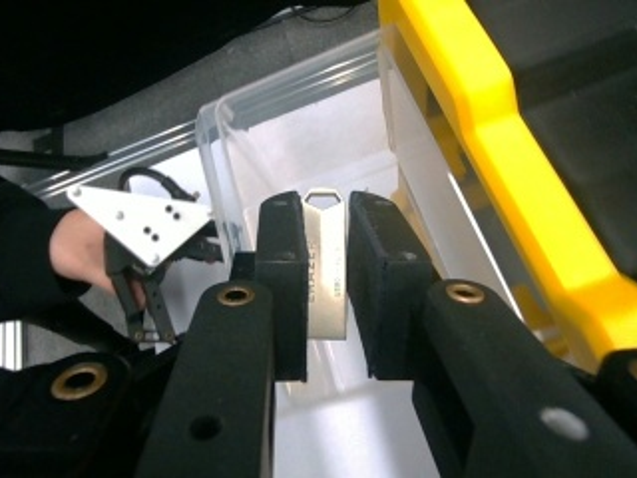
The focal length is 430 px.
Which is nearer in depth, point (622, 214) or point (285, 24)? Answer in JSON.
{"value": "point (622, 214)"}
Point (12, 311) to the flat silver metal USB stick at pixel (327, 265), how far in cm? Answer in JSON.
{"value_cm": 38.1}
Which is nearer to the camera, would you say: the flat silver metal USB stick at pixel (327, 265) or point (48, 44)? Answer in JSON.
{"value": "flat silver metal USB stick at pixel (327, 265)"}
